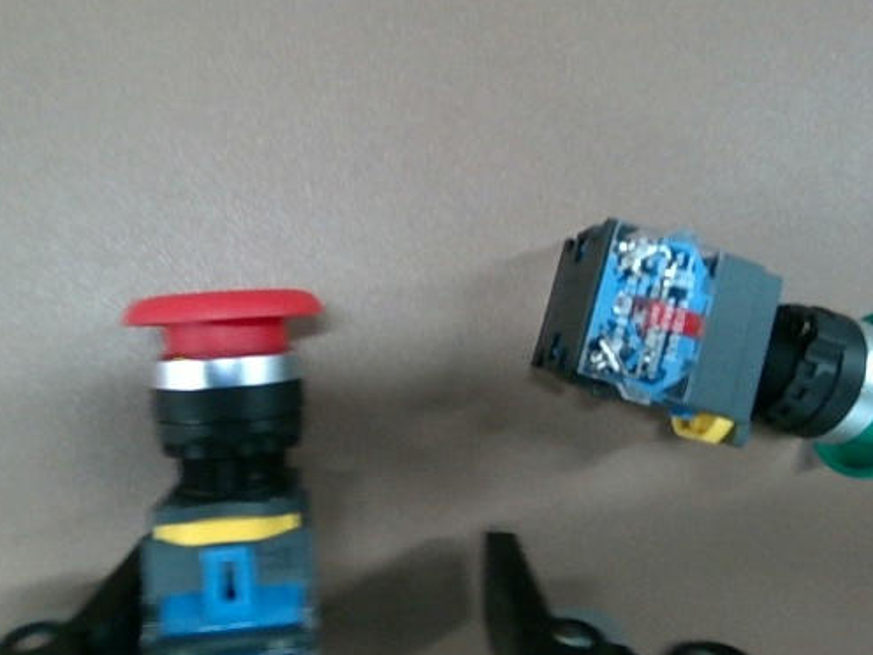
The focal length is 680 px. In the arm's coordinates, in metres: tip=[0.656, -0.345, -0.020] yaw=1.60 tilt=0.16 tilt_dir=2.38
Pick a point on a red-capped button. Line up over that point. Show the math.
Red-capped button: at (210, 324)
Where the gripper would land: (330, 559)
Offset right in the picture ≈ -0.022 m
Offset up in the picture ≈ 0.058 m
Picture right, in the arm's axes = (cos(yaw), sin(yaw)) = (cos(1.60), sin(1.60)) = (-0.029, 1.000)
Picture up, in the arm's axes = (-sin(yaw), cos(yaw)) = (-1.000, -0.029)
Move = offset right × picture right + offset up × picture up = -0.022 × (-0.029, 1.000) + 0.058 × (-1.000, -0.029) = (-0.057, -0.024) m
New position = tip + move = (0.656, -0.345) + (-0.057, -0.024) = (0.599, -0.369) m
Distance to move = √((-0.057)² + (-0.024)²) = 0.062 m
Lined up before the move (within 0.02 m)? 0.062 ≥ 0.02, so no
